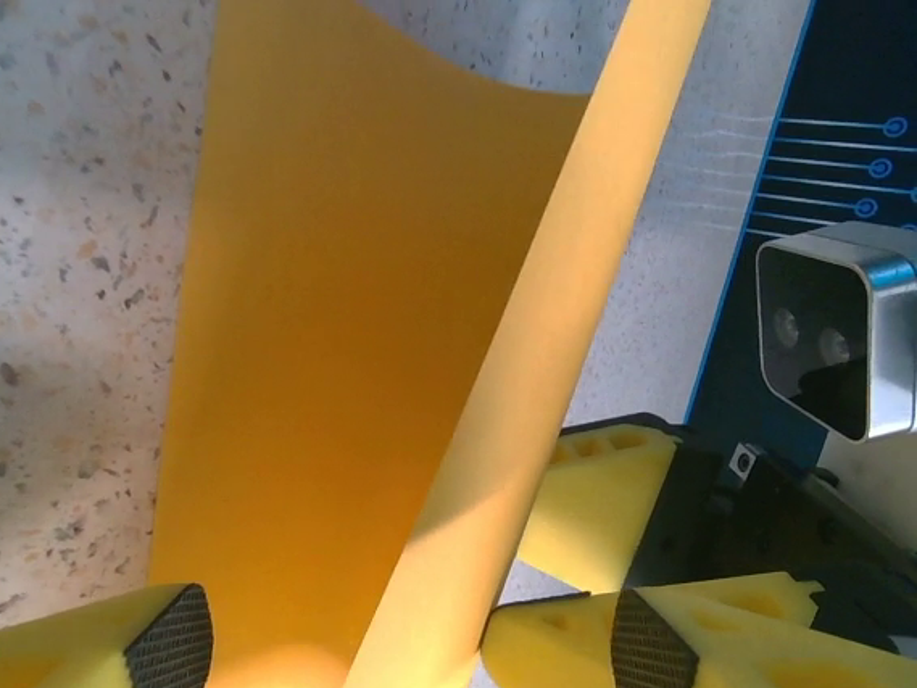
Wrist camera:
Prompt: Give me the in-plane correction for aiming the gripper at the sheet seen at (x=353, y=355). (in millimetres) Roughly is fine. Reply in plain English.
Response: That's 14mm to the left and 10mm up.

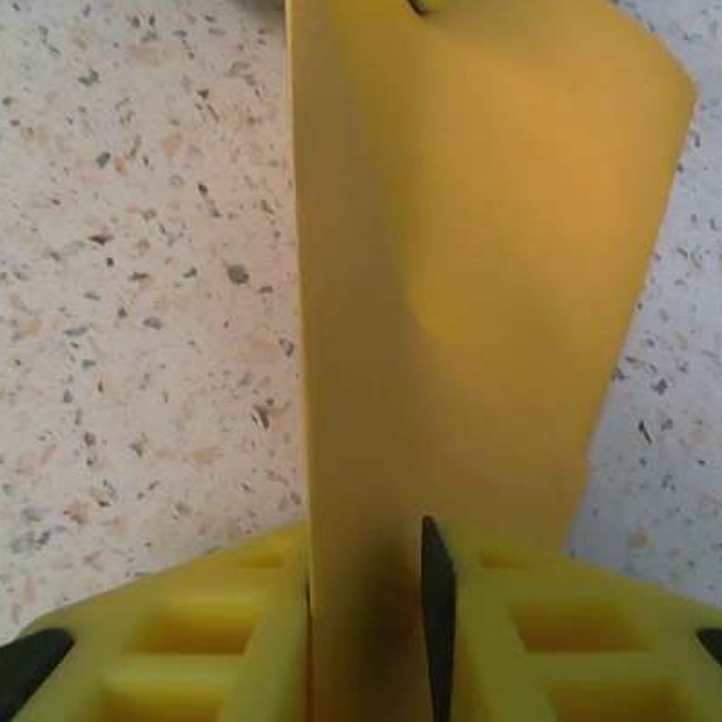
Prompt: Give me the in-plane correction for aiming the gripper at the sheet seen at (x=478, y=213). (in millimetres) Roughly is fine. Reply in plain English.
Response: That's 19mm to the right and 26mm up.

